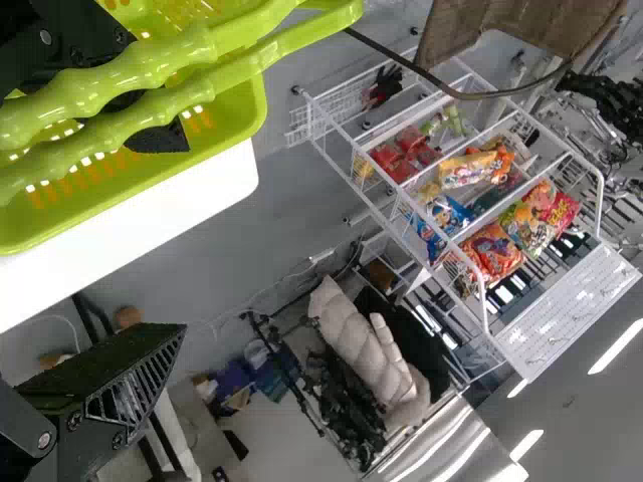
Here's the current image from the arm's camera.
Am I right that the spot at pixel column 546, row 426 is closer to the camera than the spot at pixel column 193, row 246, or not?
no

I'd like the distance from the camera to the spot at pixel column 372, row 288. (Unit: meters)
3.5

Please estimate how far the spot at pixel column 253, row 389 lies from the spot at pixel column 313, row 226. (Unit: meters)
2.4

